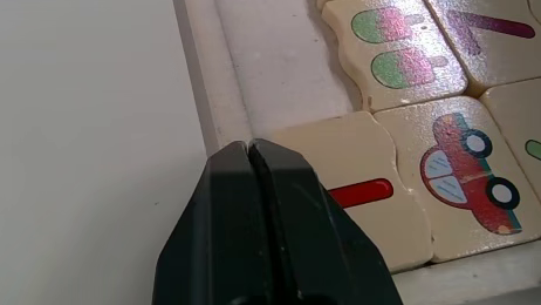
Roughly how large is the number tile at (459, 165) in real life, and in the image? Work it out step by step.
Real size ≈ 3.5 cm
Edges: (433, 101), (493, 247)
Size in pixels = √((493 − 433)² + (247 − 101)²) = 158 px
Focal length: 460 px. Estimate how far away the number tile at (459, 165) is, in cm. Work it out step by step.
Distance from the camera = focal length × real size / size in pixels = 460 × 3.5 / 158 = 10.2 cm
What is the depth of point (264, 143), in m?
0.10
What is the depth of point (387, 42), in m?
0.12
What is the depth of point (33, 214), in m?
0.10
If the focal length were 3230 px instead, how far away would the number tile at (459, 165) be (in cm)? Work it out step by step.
Distance from the camera = focal length × real size / size in pixels = 3230 × 3.5 / 158 = 71.6 cm
